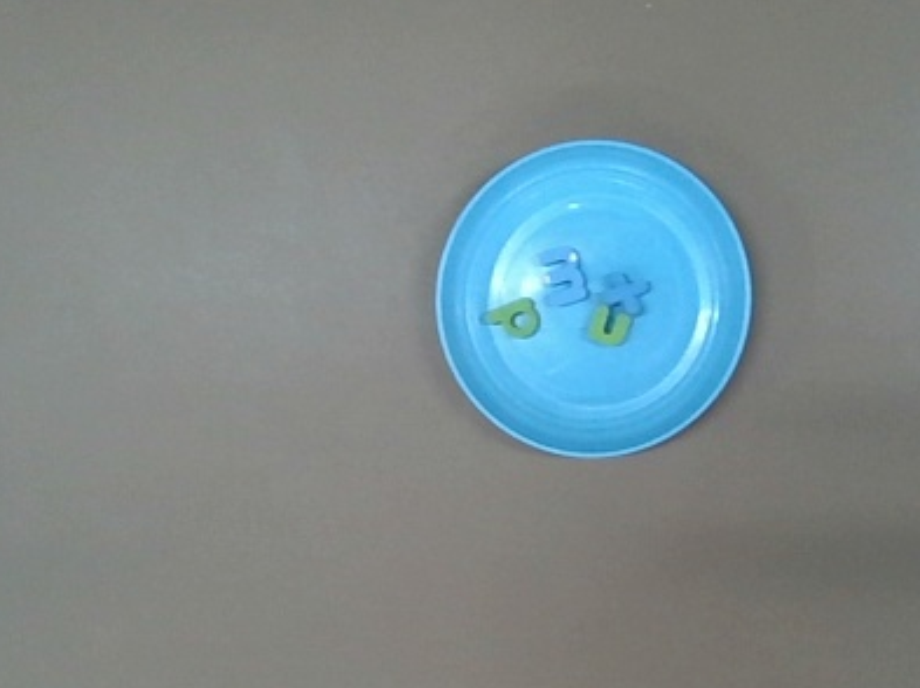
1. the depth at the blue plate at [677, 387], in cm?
59
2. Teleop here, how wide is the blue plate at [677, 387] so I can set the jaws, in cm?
20
